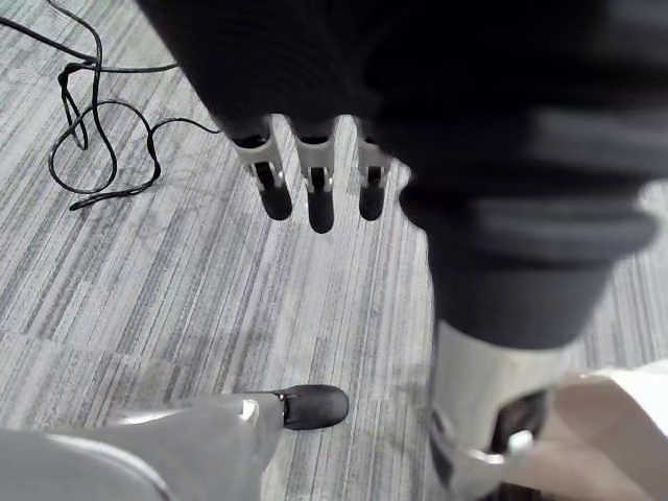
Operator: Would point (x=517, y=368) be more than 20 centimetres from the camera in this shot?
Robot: Nope
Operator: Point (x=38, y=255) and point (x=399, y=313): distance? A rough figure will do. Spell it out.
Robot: Sixty-nine centimetres
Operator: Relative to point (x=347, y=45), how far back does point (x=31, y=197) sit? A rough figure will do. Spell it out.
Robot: Fifty-six centimetres
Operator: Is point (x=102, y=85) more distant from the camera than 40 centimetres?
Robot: Yep
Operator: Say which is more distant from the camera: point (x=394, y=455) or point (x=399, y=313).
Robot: Point (x=399, y=313)
